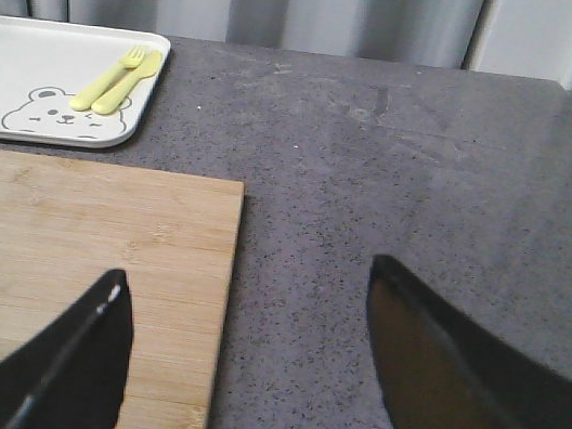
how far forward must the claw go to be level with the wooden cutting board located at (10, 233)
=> Only counting the approach direction, the wooden cutting board located at (10, 233) is forward of the fingertip plane by 23 centimeters.
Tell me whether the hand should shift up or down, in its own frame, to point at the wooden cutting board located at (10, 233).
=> In the end effector's frame, pointing straight at the wooden cutting board located at (10, 233) requires the gripper to move down.
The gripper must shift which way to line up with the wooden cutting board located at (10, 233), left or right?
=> For alignment with the wooden cutting board located at (10, 233), the direction of travel is left.
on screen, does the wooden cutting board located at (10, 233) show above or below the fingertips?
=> The wooden cutting board located at (10, 233) appears above the fingertips in the picture.
